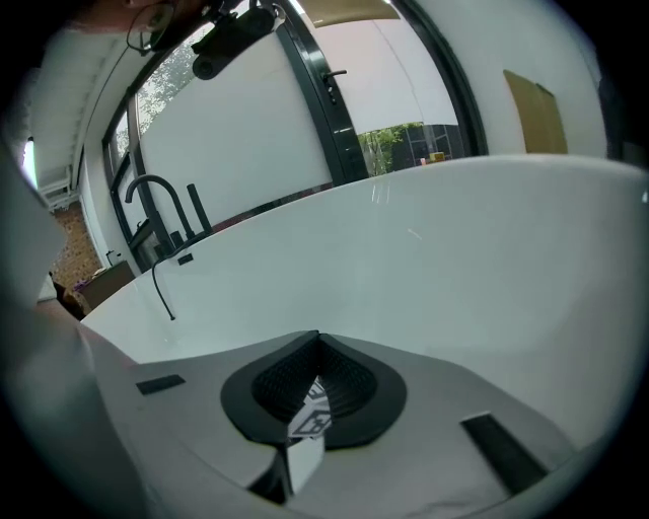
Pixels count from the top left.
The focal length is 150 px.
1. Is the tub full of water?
No, it doesn't look full of water.
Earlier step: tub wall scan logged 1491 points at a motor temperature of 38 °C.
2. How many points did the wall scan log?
The wall scan logged 1491 points.
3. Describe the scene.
A gripper with dark jaws is seen close up inside a large, glossy white tub. A dark curved tap stands by the far rim, with dark-framed windows behind it. Some greenery shows through the glass, and a brick-like wall is visible at the far left.
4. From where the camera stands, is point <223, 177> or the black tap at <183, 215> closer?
The black tap at <183, 215>, I think.
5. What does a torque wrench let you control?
How tightly a bolt is turned
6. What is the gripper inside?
A glossy white tub
